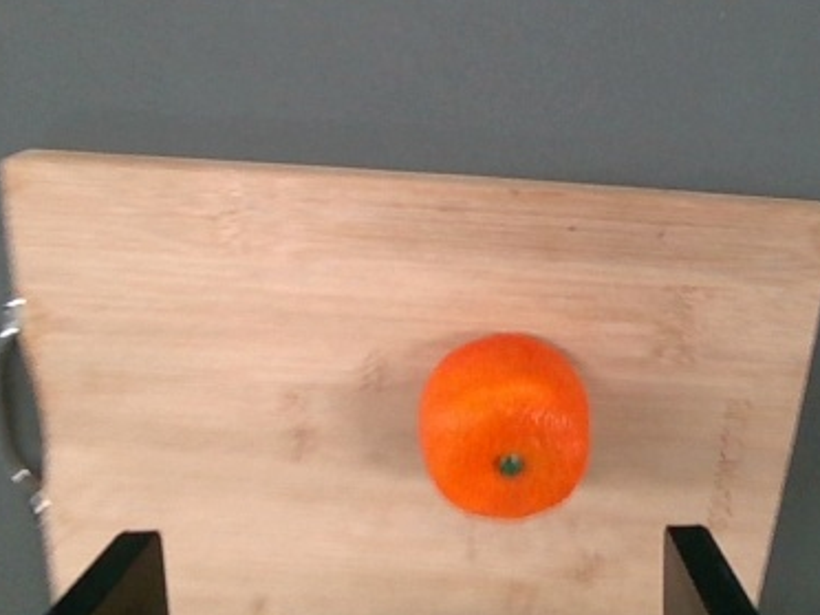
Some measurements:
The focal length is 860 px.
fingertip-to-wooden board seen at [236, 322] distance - 21.3 cm
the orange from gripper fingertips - 14.7 cm
